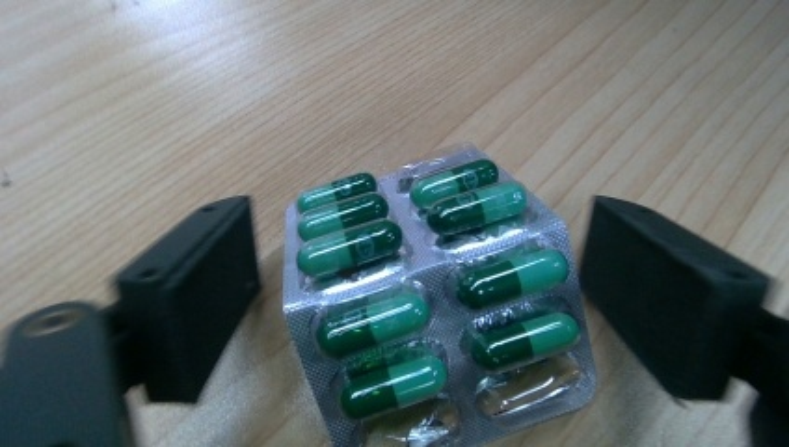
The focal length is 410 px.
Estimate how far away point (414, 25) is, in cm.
14.5
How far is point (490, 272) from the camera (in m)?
0.074
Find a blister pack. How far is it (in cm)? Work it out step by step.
Position in the image: (434, 310)
Edges: (296, 343), (574, 265)
Apparent span = √((574 − 296)² + (343 − 265)²) = 289 px
True span ≈ 5.5 cm
Distance from the camera = focal length × true span / apparent span = 410 × 5.5 / 289 = 7.8 cm
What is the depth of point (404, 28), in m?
0.144
